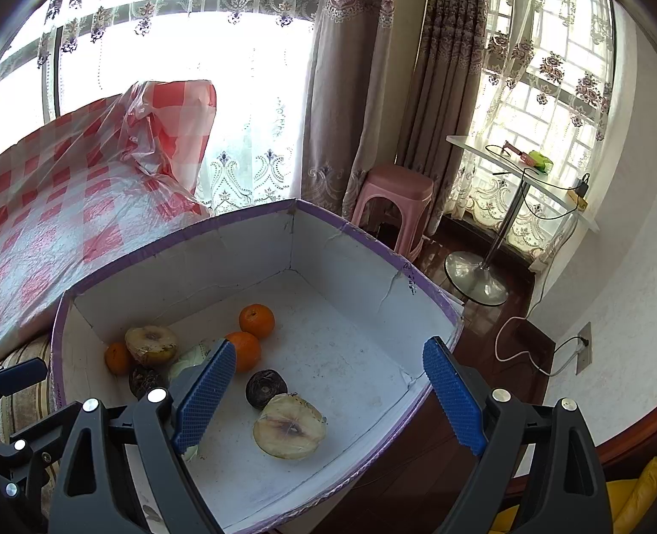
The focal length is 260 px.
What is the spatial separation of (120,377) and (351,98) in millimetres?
1035

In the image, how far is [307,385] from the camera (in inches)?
9.90

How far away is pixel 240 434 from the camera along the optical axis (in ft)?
0.66

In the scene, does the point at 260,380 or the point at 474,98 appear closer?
the point at 260,380

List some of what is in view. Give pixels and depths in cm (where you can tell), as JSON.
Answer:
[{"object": "small glass table", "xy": [520, 176]}, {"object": "pink stool", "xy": [399, 180], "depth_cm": 101.8}, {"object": "wall socket", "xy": [582, 347]}]

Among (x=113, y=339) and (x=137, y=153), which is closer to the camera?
(x=113, y=339)

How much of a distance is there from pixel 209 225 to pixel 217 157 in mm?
841

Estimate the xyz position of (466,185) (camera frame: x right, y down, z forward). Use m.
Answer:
(0.828, -0.495, 1.366)

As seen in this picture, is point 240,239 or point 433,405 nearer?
point 240,239

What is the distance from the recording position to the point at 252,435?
0.20 metres

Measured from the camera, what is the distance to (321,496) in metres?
0.09

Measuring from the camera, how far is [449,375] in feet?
0.27

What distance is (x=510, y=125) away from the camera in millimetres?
1078

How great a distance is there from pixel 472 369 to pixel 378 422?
18.8cm

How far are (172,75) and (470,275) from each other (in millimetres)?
1582

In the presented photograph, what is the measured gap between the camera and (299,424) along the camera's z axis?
0.19 meters

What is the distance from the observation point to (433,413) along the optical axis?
2.488 feet

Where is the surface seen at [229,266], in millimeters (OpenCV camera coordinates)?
(-120, -1, 305)
